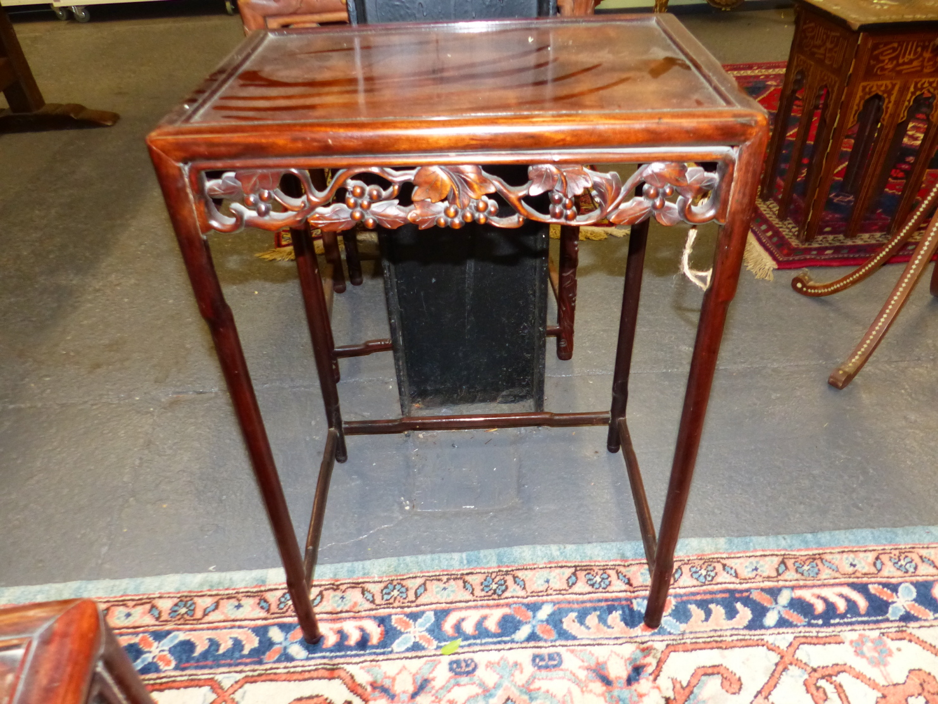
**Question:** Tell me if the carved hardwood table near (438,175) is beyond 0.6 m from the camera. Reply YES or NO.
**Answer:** YES

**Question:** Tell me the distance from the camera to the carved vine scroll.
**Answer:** 0.721 m

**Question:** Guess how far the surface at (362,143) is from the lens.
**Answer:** 0.687 m

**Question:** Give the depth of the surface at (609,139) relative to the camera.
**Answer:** 0.689 m

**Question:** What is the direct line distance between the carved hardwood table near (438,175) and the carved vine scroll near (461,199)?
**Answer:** 0.026 m

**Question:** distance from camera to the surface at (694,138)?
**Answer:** 0.685 m

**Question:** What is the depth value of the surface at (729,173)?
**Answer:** 0.702 m

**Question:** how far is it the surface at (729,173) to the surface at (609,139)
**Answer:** 0.096 m

